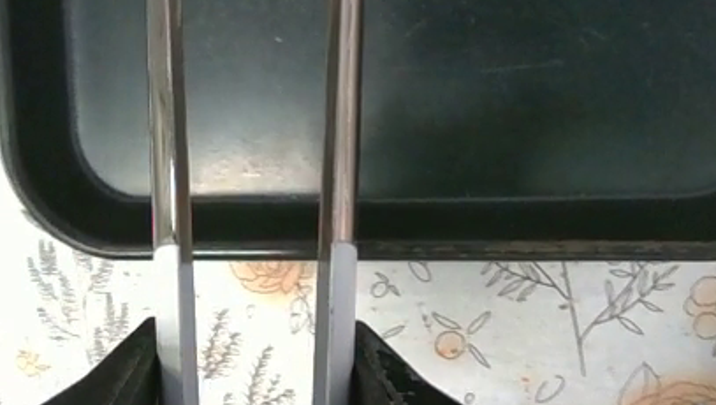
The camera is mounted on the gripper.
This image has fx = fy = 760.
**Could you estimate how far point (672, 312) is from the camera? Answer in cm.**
24.1 cm or so.

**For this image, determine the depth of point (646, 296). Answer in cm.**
Looks like 24.1 cm.

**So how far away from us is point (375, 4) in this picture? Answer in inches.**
Looks like 9.3 in.

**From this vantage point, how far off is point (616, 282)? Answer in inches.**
Roughly 9.5 in.

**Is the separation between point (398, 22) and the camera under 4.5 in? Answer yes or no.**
no

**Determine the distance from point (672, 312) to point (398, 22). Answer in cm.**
Just about 12.0 cm.

